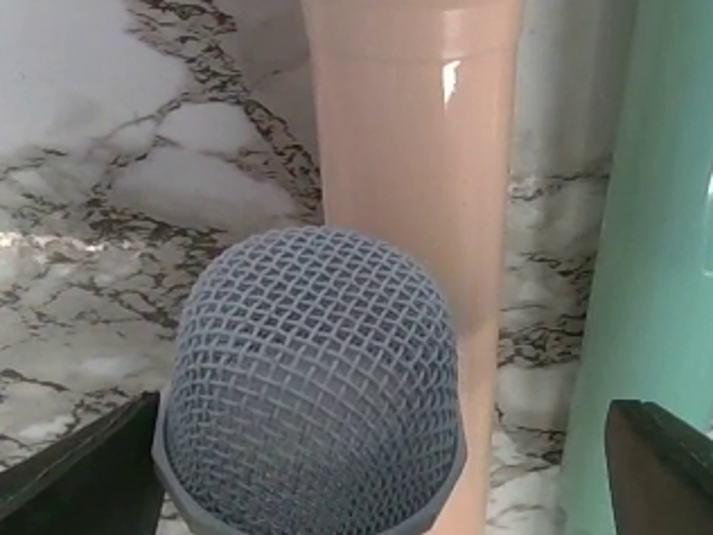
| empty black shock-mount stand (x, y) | no empty black shock-mount stand in this image |
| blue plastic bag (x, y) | can't see any blue plastic bag |
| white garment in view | nope |
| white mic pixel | (310,402) |
